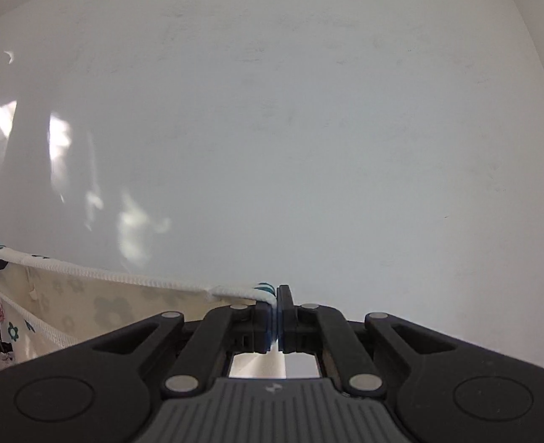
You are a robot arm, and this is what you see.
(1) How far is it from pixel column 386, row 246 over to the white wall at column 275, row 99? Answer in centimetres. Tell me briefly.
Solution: The distance is about 46.0 centimeters.
